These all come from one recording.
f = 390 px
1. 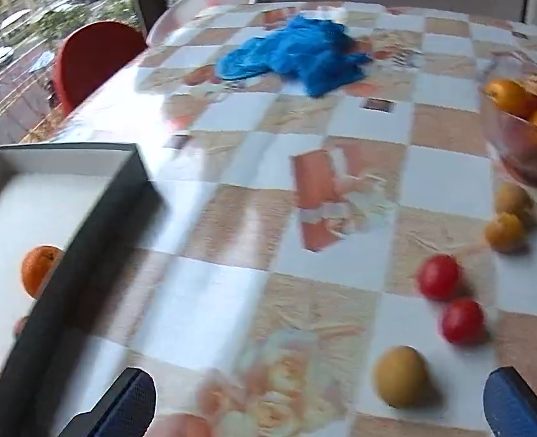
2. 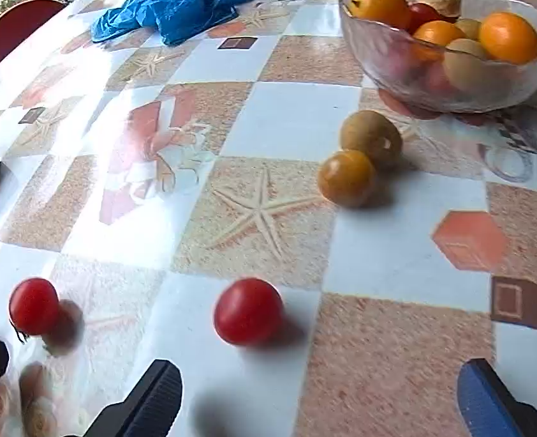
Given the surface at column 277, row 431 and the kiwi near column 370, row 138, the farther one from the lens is the kiwi near column 370, row 138.
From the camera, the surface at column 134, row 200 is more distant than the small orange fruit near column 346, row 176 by 36 mm.
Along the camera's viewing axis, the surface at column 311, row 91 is 216 mm out.
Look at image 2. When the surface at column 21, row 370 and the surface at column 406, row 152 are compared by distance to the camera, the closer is the surface at column 21, row 370.
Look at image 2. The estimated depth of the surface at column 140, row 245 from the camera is 166 mm.
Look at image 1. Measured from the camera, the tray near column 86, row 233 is 235 mm away.
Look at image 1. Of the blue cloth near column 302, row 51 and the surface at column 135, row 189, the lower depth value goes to the surface at column 135, row 189.
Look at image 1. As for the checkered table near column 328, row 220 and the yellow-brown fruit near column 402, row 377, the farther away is the checkered table.
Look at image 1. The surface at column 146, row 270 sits 240 mm from the camera.
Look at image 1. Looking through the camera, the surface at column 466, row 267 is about 197 mm away.
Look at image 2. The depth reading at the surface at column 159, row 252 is 162 mm.
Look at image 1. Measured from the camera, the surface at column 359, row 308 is 194 mm away.
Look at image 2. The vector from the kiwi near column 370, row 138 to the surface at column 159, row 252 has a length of 99 mm.
